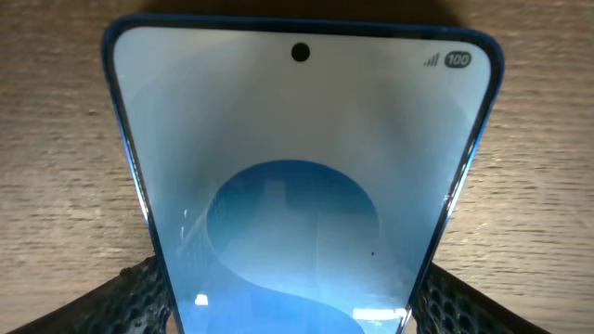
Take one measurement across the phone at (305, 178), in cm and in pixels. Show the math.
Actual span ≈ 7.6 cm
Endpoints: (132, 172), (460, 184)
Apparent span = √((460 − 132)² + (184 − 172)²) = 328 px
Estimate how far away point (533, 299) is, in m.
0.10
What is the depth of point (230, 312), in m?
0.09
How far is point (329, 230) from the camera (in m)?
0.08
